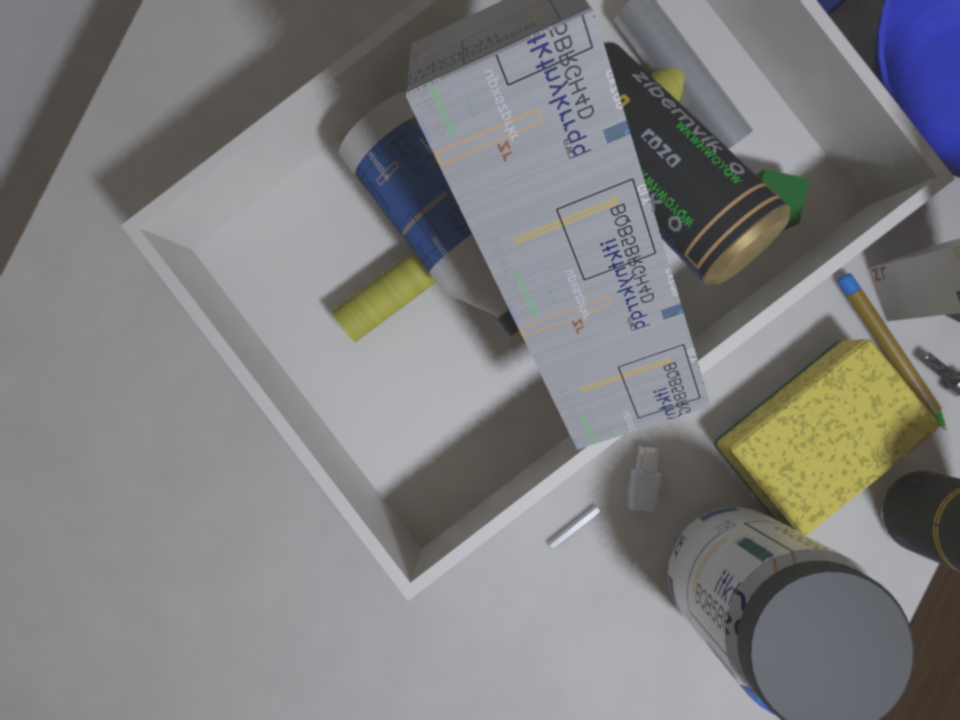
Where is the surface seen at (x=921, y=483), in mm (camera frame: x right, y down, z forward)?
(272, 76, 435)

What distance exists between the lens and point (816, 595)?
33.0 cm

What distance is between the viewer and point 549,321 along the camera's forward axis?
31.8cm

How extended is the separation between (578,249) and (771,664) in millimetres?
213

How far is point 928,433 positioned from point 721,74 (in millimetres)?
260

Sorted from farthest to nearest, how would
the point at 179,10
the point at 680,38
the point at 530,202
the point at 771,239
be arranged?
the point at 179,10
the point at 680,38
the point at 771,239
the point at 530,202

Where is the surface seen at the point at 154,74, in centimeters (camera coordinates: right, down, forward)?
(-21.5, -18.8, 46.6)

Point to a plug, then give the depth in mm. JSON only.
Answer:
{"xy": [644, 481], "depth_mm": 449}

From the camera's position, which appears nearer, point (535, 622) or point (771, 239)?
point (771, 239)

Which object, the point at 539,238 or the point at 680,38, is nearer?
the point at 539,238

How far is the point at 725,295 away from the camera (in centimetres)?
46.1

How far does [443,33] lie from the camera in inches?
11.69

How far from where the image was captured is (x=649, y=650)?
0.461 metres

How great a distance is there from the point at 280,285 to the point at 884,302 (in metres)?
0.392

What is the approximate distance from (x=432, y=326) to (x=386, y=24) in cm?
17.9

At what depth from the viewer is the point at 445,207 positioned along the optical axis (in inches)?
15.03

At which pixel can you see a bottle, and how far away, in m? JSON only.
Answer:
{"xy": [422, 204], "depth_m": 0.383}

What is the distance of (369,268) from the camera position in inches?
18.16

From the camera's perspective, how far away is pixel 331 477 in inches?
15.39
